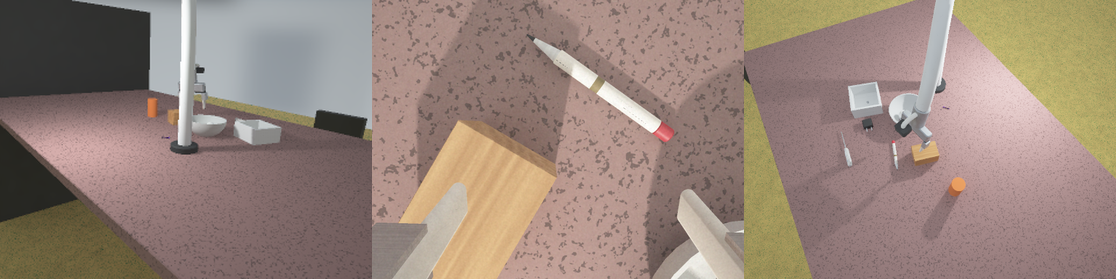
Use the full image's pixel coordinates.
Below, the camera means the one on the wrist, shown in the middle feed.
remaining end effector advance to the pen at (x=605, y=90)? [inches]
3.2 inches
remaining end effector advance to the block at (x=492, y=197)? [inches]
0.8 inches
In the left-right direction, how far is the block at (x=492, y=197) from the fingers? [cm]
left 4.3 centimetres
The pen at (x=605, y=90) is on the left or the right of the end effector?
right
